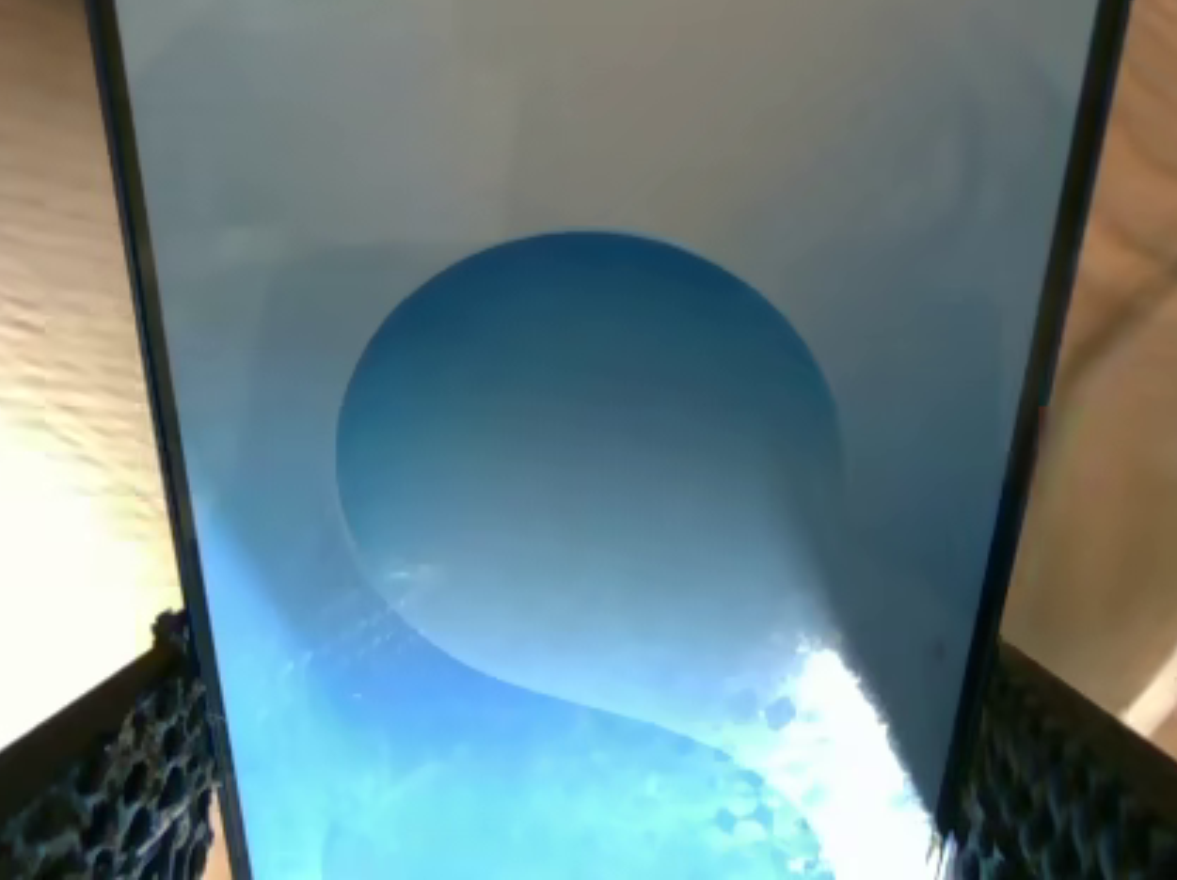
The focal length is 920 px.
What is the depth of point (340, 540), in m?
0.09
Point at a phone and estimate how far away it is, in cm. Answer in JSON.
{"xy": [602, 145], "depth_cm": 7.1}
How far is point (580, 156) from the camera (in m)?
0.07
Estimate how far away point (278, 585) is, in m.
0.09
